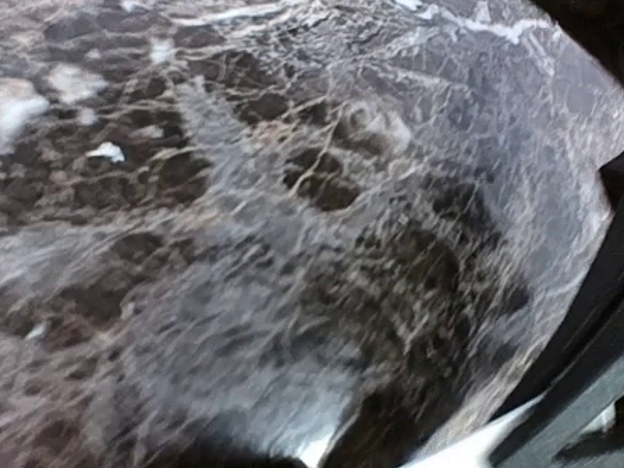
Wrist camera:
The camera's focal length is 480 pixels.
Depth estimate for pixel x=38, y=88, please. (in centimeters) about 7.9cm
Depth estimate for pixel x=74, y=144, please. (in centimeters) about 8.2cm
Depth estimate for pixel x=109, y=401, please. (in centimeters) about 7.8cm
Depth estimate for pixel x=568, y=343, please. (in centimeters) about 9.2cm
